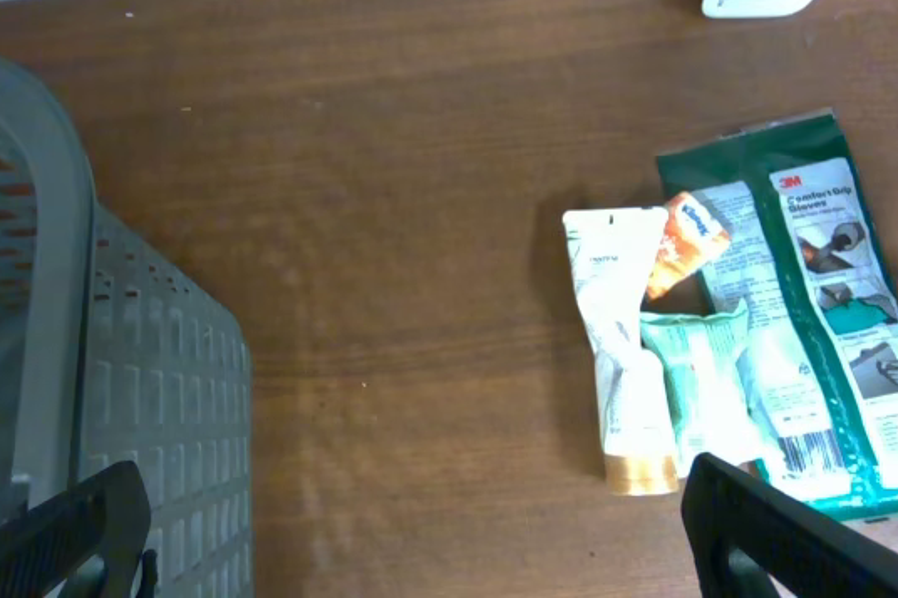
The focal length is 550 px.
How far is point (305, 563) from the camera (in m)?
0.413
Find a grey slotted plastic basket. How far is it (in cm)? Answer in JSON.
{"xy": [66, 364], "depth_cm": 16.6}
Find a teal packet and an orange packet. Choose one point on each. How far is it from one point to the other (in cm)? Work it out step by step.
Teal packet: pixel (840, 379), depth ≈ 38.8 cm
Orange packet: pixel (694, 245), depth ≈ 40.9 cm
Offset across the image ≈ 13.8 cm
Depth offset = 40.9 − 38.8 = 2.1 cm
Total distance = √(offset across the image² + depth offset²) = √(13.8² + 2.1²) = 14.0 cm
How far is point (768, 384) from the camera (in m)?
0.395
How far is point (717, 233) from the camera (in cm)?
41.0
